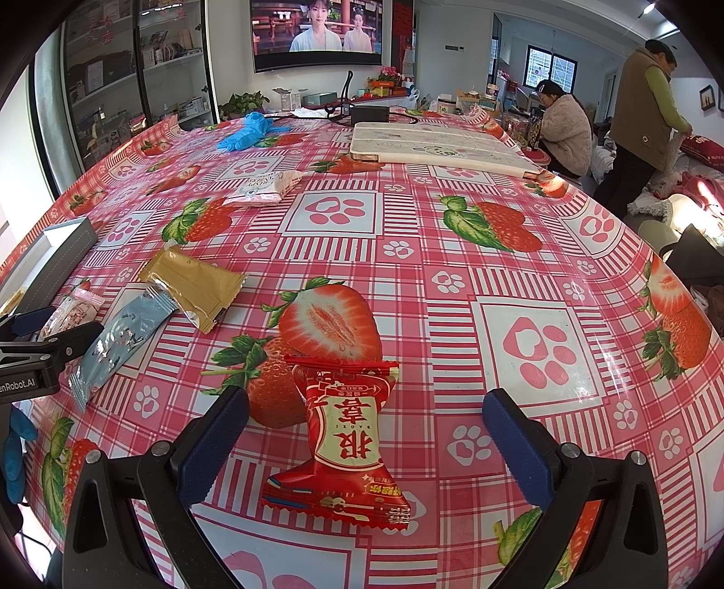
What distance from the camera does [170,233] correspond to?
200 mm

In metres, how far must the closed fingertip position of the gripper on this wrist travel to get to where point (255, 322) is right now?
0.07

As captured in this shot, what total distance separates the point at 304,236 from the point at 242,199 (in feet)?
0.23

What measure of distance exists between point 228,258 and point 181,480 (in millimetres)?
152

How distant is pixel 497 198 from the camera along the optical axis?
0.778ft

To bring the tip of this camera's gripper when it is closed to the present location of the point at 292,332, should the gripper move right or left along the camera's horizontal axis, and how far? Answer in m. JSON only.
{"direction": "left", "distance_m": 0.037}

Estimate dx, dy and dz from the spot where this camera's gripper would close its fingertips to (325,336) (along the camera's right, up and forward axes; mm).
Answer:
(-20, 24, 5)

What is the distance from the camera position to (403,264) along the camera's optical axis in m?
0.17

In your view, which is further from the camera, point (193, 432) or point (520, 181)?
point (520, 181)

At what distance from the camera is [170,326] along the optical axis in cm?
13.5

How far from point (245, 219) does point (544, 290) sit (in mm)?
228

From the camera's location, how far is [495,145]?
344mm

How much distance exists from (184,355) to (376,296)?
0.359 feet

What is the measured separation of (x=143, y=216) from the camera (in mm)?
231

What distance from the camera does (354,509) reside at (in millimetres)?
69

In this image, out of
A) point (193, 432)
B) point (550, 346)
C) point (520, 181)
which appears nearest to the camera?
point (193, 432)

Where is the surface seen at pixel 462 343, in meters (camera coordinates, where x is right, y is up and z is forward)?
(0.048, -0.017, 0.131)

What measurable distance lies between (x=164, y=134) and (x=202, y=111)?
1.24 m

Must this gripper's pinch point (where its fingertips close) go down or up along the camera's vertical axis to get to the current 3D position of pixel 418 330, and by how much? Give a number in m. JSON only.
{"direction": "up", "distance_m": 0.026}

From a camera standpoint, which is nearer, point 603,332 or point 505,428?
point 505,428

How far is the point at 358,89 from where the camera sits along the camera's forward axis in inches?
98.63

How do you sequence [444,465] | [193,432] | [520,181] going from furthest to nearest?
[520,181] → [444,465] → [193,432]

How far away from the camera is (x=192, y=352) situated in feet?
0.41

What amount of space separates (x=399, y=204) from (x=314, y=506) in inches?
8.32

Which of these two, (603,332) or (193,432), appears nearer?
(193,432)

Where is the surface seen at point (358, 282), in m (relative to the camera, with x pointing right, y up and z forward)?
(-0.004, 0.015, 0.158)

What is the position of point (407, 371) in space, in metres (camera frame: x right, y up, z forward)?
(0.019, -0.028, 0.122)
